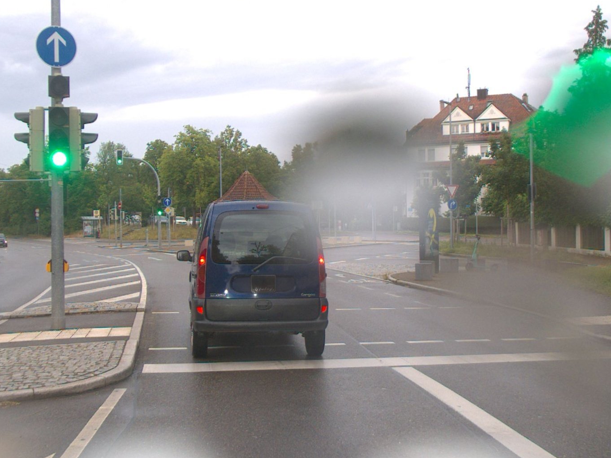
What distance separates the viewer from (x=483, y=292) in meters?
16.2

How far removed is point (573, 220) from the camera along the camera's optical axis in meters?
40.2

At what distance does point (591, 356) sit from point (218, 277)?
4.60 metres

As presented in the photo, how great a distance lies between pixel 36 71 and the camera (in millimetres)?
10655

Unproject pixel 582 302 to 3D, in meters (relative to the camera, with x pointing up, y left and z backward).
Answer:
(-1.35, -5.34, -14.11)

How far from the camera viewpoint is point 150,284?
65.0 ft

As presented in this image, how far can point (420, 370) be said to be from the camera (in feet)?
25.8

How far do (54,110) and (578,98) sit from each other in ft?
125

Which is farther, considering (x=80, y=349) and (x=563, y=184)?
(x=563, y=184)

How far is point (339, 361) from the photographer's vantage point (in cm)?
839

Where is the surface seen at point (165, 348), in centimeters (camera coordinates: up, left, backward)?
(-146, 178, -919)

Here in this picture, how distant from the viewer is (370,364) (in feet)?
27.2

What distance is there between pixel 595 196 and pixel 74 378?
114 ft

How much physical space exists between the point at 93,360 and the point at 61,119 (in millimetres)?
4217

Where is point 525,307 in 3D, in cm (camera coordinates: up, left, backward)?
(-143, -422, -1403)

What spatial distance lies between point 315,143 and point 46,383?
70053 millimetres

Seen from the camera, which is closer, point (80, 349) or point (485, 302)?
point (80, 349)

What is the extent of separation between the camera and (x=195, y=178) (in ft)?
260

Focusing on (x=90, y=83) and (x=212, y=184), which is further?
(x=212, y=184)

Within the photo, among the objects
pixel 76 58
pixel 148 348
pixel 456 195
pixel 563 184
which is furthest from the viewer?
pixel 456 195

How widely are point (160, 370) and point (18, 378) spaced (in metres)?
1.47

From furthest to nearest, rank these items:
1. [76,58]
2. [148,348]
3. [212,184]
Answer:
[212,184] → [76,58] → [148,348]

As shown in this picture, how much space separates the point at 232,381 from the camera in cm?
775
